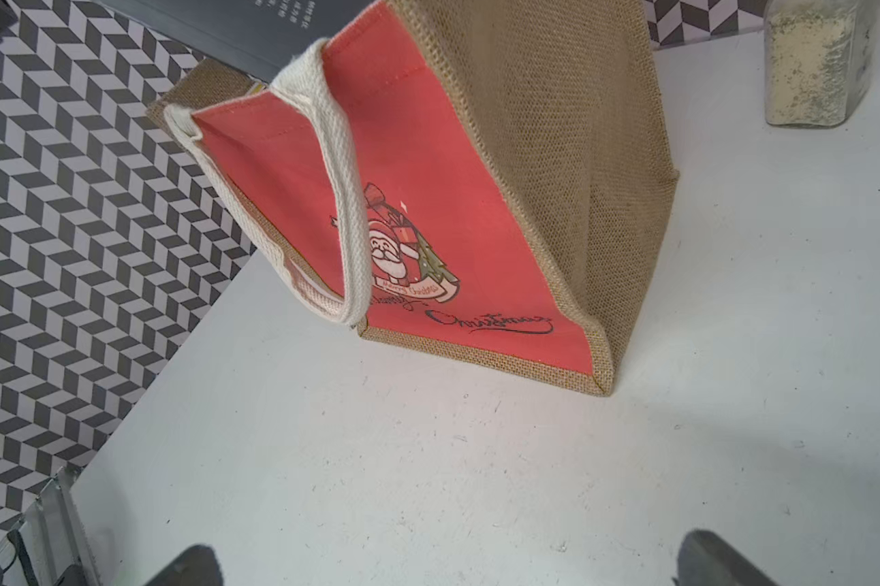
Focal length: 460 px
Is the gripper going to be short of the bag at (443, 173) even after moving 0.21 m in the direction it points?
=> no
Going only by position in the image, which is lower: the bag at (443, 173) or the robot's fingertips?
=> the robot's fingertips
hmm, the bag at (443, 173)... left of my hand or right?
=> right
